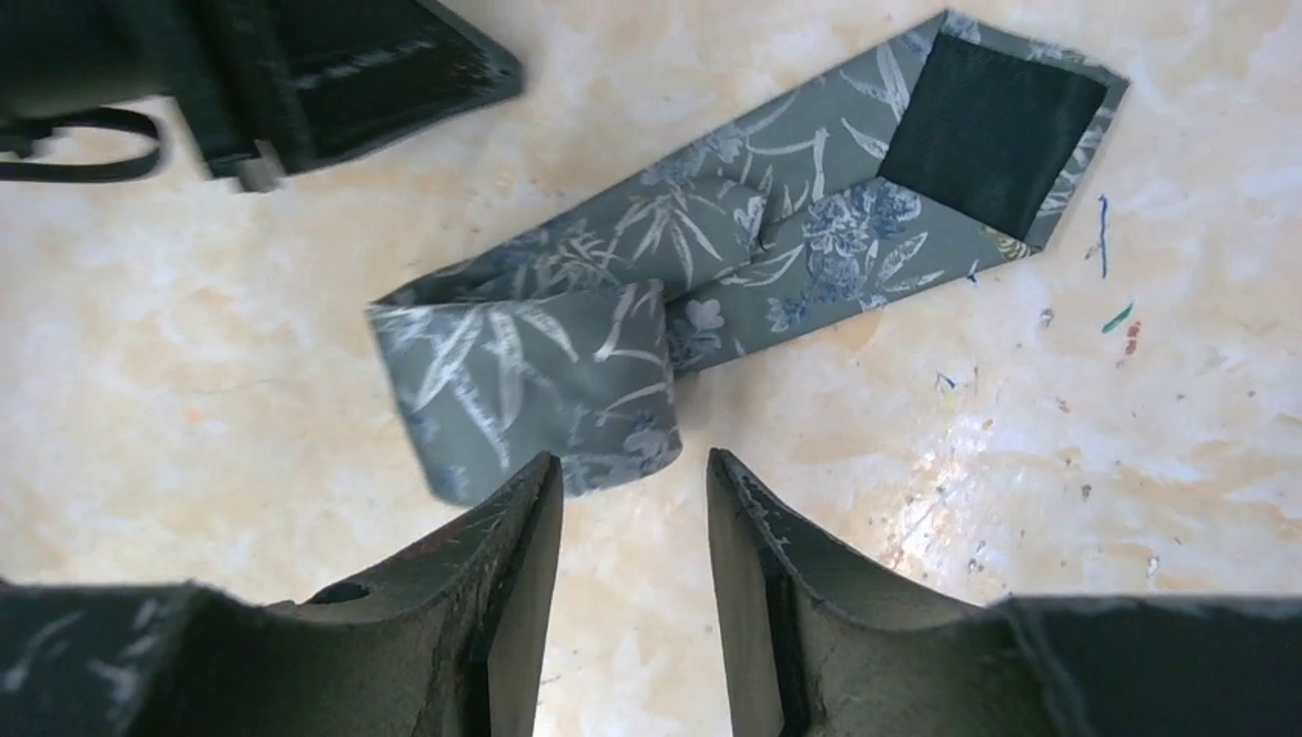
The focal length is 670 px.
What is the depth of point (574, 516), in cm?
24.9
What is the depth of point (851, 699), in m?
0.052
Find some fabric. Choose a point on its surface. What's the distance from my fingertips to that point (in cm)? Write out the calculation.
Where the fingertips would meet: pixel (633, 464), depth ~ 14.9 cm
Fabric: pixel (892, 180), depth ~ 21.0 cm
Forward = object depth - fingertip depth = 21.0 - 14.9 = 6.1 cm
Right of the fingertips ~ 8.1 cm
Down from the fingertips ~ -8.2 cm
Total distance = sqrt(forward**2 + right**2 + down**2) = sqrt(6.1**2 + 8.1**2 + (-8.2)**2) = 13.0 cm
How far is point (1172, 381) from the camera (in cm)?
20.0
